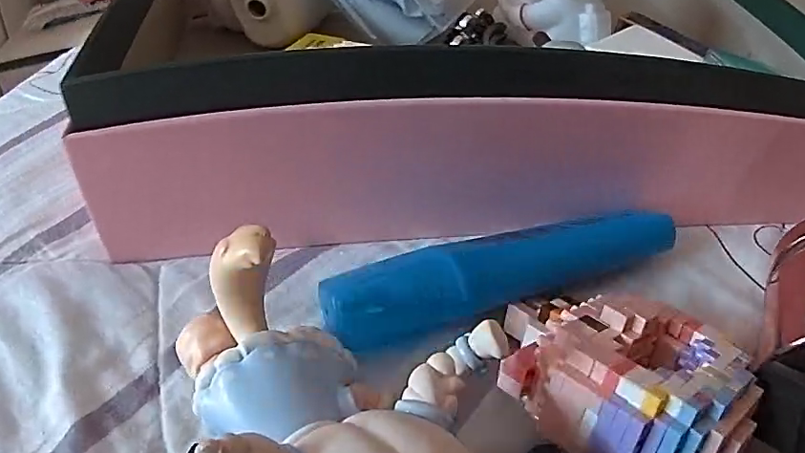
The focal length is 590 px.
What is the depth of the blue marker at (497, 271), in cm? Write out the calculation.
True size: about 1.6 cm
Edge pixels: (486, 237), (507, 302)
Size in the image = sqrt((507 - 486)^2 + (302 - 237)^2) = 68 px
Depth = focal length * true size / size in the image = 590 * 1.6 / 68 = 13.9 cm
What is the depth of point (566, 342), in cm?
11.6
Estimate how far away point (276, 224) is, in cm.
15.4
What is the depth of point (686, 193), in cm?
16.1
